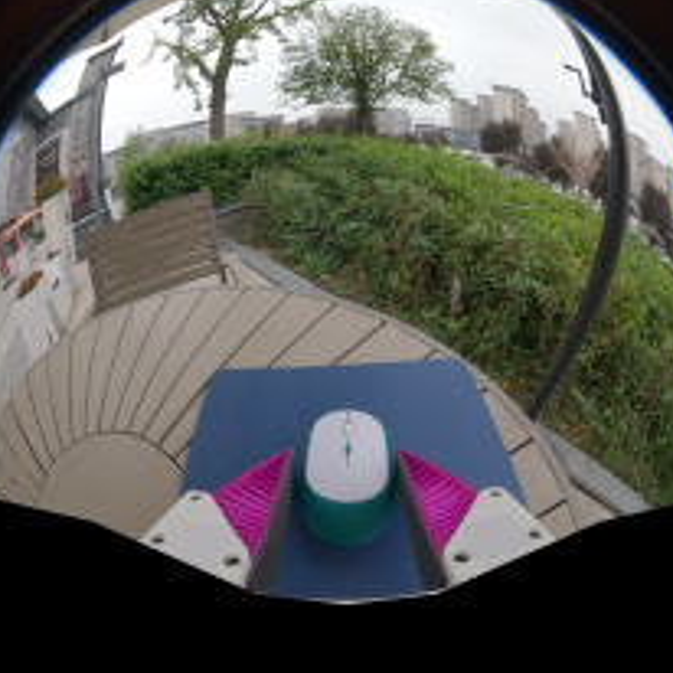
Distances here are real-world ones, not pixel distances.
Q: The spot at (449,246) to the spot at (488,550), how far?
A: The straight-line distance between the spot at (449,246) and the spot at (488,550) is 153 cm.
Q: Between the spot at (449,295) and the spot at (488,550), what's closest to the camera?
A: Between the spot at (449,295) and the spot at (488,550), the one more in the foreground is the spot at (488,550).
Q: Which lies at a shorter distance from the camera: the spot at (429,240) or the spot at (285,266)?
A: From the camera's viewpoint, the closer of the spot at (429,240) and the spot at (285,266) is the spot at (429,240).
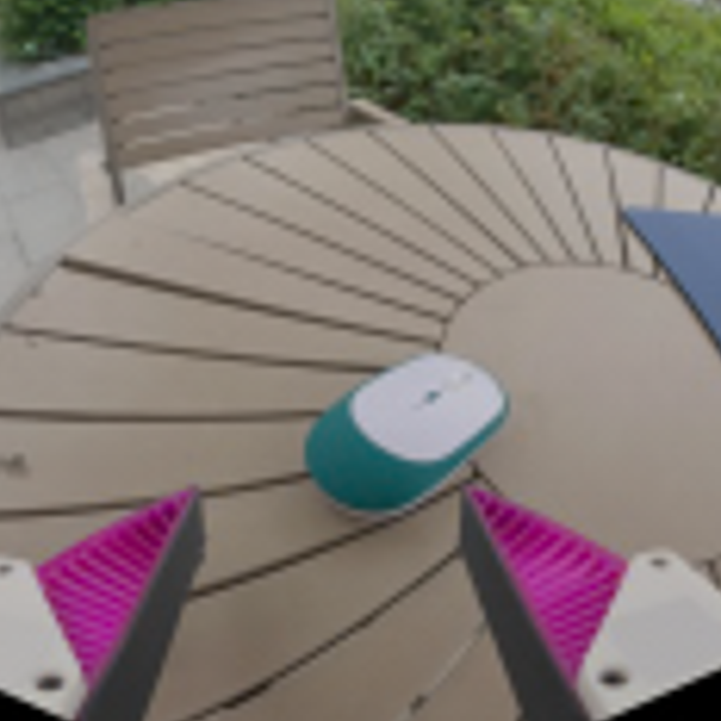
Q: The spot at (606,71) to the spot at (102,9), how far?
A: The straight-line distance between the spot at (606,71) and the spot at (102,9) is 260 cm.
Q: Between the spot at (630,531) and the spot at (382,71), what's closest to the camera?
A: Between the spot at (630,531) and the spot at (382,71), the one more in the foreground is the spot at (630,531).
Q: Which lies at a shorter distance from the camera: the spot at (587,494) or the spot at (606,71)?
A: From the camera's viewpoint, the closer of the spot at (587,494) and the spot at (606,71) is the spot at (587,494).
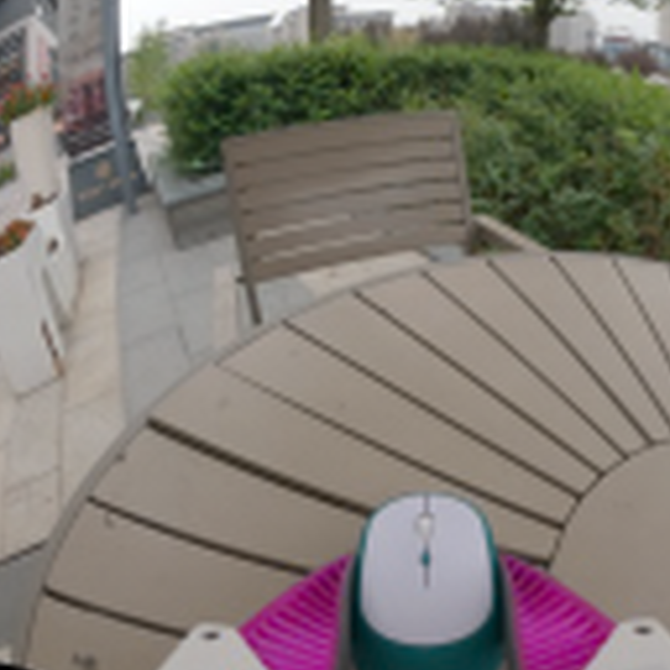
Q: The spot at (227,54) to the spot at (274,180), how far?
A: The straight-line distance between the spot at (227,54) and the spot at (274,180) is 245 cm.
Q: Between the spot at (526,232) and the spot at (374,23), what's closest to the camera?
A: Between the spot at (526,232) and the spot at (374,23), the one more in the foreground is the spot at (526,232).
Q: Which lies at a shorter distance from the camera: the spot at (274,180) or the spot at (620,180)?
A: From the camera's viewpoint, the closer of the spot at (274,180) and the spot at (620,180) is the spot at (274,180).
